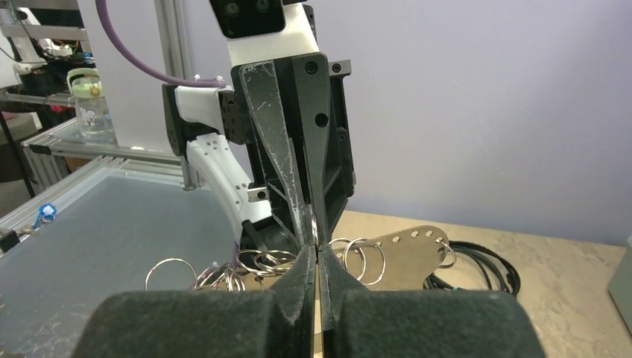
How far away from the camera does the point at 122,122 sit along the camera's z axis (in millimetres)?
921

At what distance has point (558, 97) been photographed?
1.947 ft

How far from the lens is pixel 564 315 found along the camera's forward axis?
0.53 m

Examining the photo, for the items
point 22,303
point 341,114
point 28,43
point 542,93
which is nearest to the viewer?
point 341,114

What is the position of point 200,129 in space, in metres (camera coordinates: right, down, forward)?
(-0.199, -0.089, 0.528)

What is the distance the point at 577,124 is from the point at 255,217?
0.62 metres

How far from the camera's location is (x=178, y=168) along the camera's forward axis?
2.745 ft

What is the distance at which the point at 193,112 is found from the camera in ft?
1.58

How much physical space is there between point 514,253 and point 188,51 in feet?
2.53

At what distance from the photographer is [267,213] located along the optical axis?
1.512ft

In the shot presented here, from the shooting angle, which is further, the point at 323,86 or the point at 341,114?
the point at 341,114

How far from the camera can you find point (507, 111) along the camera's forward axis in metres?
0.62

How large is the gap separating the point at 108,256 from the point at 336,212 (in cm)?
53.4

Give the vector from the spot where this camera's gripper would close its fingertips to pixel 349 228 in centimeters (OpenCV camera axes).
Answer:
(6.0, 6.9, 54.1)

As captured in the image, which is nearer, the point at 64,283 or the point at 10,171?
the point at 64,283

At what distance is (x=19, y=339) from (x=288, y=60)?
534 millimetres

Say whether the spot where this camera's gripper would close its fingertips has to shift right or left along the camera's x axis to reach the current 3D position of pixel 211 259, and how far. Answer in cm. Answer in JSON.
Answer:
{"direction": "left", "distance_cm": 19.5}

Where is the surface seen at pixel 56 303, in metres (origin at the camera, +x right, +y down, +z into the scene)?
(-0.398, 0.180, 0.478)

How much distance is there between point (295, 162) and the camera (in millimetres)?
184

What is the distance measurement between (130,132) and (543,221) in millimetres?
1095

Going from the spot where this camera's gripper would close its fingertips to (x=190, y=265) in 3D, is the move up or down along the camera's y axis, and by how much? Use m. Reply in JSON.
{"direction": "down", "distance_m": 0.114}

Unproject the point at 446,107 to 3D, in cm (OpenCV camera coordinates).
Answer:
(24.3, -14.9, 62.8)

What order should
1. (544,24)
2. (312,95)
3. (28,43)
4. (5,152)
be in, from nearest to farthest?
(312,95), (544,24), (28,43), (5,152)

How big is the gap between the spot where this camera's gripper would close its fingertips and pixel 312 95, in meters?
0.09

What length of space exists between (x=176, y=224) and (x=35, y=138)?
0.73 meters

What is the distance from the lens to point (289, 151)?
183 mm
